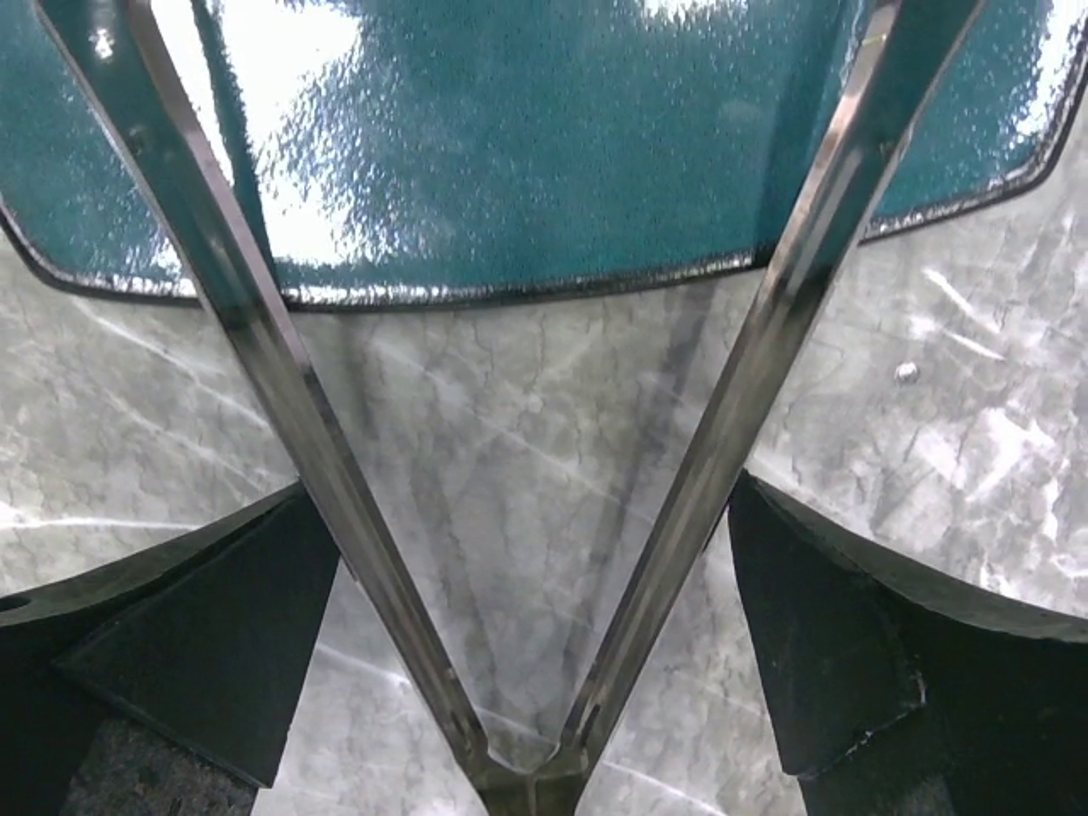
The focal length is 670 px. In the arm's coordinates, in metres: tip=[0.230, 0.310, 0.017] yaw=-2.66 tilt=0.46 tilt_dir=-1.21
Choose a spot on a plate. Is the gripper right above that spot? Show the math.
Plate: at (544, 153)
Spot straight below the gripper: (532, 471)
Offset right in the picture ≈ 0.003 m
Offset up in the picture ≈ 0.071 m
Picture right, in the arm's axes = (cos(yaw), sin(yaw)) = (cos(-2.66), sin(-2.66)) = (-0.886, -0.463)
Picture up, in the arm's axes = (-sin(yaw), cos(yaw)) = (0.463, -0.886)
Move = offset right * picture right + offset up * picture up = 0.003 * (-0.886, -0.463) + 0.071 * (0.463, -0.886) = (0.030, -0.064) m
New position = tip + move = (0.230, 0.310) + (0.030, -0.064) = (0.260, 0.246) m
Length of the move = sqrt(0.030^2 + (-0.064)^2) = 0.071 m
Lined up (within 0.02 m)? 0.071 >= 0.02, so no
